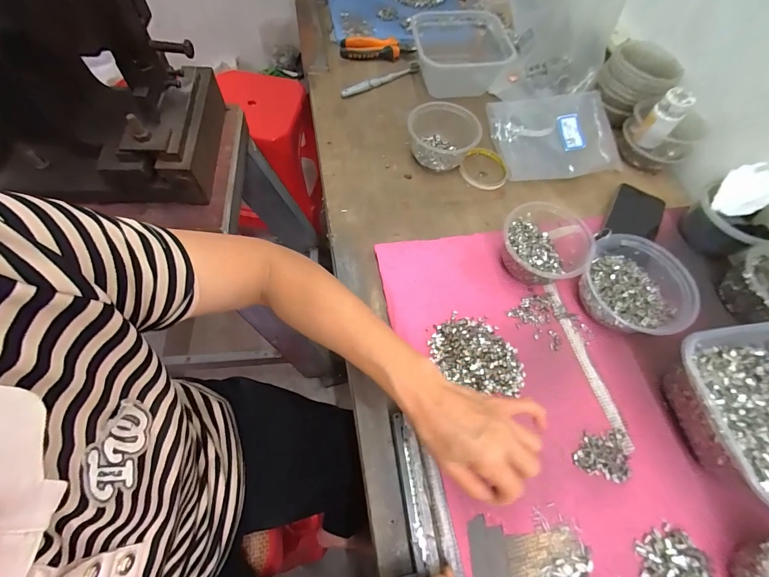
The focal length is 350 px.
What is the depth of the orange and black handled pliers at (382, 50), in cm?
70.2
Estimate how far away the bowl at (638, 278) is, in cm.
44.9
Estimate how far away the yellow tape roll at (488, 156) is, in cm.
58.6
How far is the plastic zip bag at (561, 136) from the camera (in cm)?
60.6
